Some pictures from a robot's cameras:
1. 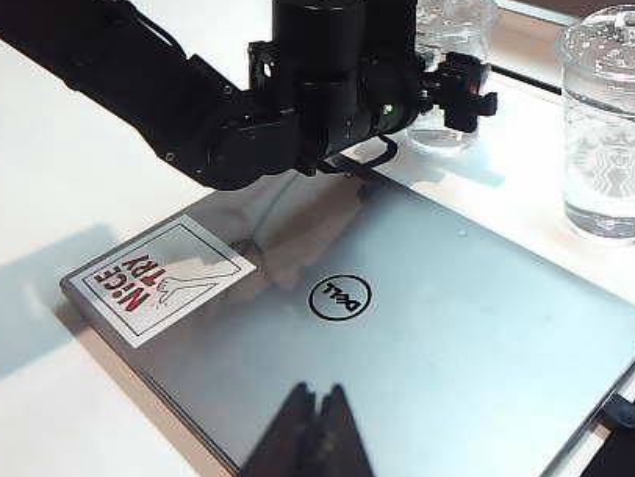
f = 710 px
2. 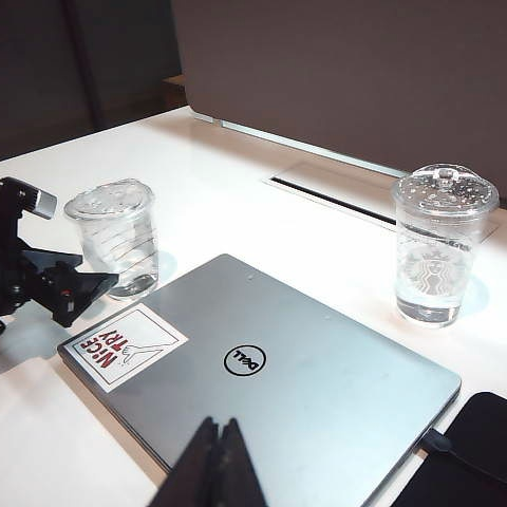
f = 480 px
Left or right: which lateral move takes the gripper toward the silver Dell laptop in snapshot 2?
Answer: right
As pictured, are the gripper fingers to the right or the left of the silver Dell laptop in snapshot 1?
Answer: left
